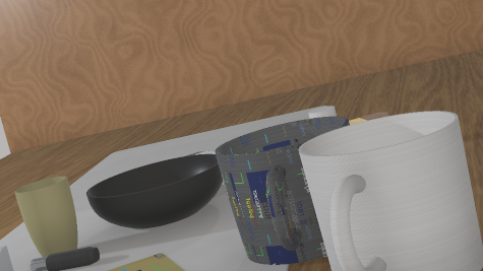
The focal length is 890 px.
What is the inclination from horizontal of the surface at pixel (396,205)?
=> 88°
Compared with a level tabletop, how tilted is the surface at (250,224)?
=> 86°
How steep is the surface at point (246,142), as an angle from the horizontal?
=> 89°
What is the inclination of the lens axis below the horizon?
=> 9°
